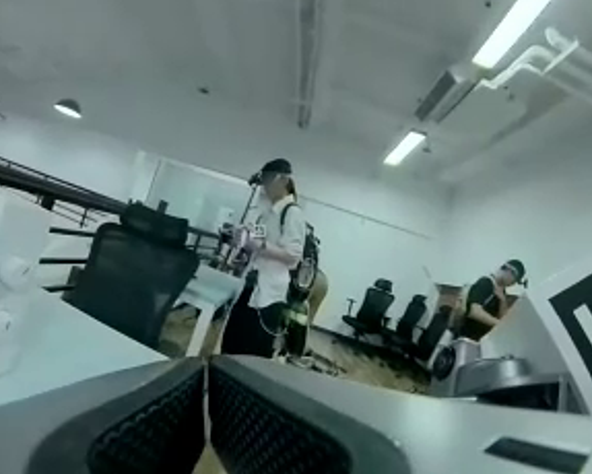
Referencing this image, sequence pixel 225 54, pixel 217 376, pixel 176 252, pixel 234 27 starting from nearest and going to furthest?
pixel 217 376 < pixel 176 252 < pixel 234 27 < pixel 225 54

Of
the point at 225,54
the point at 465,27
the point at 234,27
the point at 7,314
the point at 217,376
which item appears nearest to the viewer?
the point at 217,376

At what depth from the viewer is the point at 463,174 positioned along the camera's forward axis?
502.9 cm

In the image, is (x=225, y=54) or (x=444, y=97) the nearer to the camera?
(x=444, y=97)

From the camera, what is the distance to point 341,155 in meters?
5.46

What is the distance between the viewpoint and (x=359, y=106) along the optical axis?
435.4cm

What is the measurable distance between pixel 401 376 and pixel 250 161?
3.96 m

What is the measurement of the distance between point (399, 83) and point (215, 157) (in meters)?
3.02

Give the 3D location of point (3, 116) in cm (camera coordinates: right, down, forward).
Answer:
(-532.9, -227.3, 385.2)

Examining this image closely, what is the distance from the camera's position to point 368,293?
5.40m

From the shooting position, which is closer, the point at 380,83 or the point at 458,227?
the point at 380,83

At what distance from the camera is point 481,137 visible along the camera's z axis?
3.76 meters

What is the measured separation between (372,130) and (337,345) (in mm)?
3392

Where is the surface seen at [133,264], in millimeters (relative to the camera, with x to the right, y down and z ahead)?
(-704, 135, 1238)

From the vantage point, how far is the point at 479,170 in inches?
184.62

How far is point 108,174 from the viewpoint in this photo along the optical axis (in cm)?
455.7

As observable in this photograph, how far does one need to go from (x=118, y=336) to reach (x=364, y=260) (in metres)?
5.10

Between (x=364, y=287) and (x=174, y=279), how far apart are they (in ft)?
14.99

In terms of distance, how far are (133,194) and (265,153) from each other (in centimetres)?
239.5

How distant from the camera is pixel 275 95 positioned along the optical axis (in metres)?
4.51

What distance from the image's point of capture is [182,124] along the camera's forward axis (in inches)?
192.93

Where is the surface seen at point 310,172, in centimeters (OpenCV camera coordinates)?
(26.8, -110.6, 538.9)
